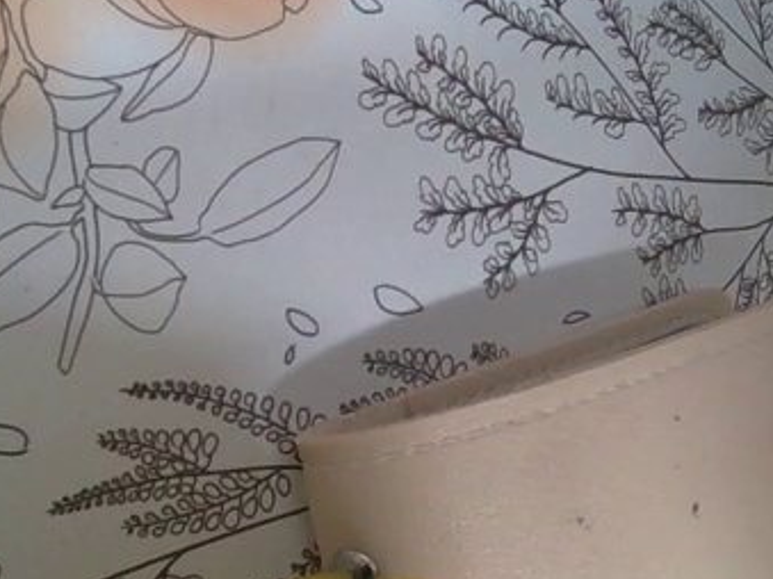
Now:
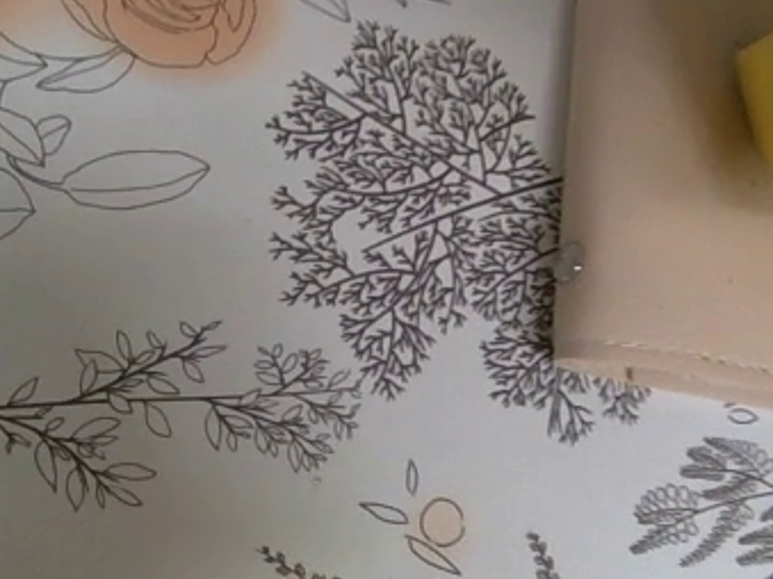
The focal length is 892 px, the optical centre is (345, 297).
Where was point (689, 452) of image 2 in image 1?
out of view
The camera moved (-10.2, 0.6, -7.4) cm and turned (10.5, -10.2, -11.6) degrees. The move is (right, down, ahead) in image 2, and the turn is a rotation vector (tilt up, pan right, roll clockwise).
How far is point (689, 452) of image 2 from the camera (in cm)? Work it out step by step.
Same point in image 1: out of view, so can't triangulate
Depth ≈ 15.2 cm
